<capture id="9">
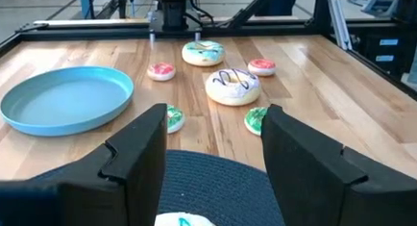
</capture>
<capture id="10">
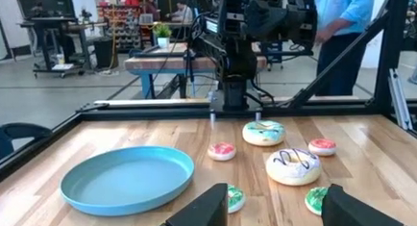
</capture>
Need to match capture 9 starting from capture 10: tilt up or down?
down
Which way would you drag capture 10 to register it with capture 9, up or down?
up
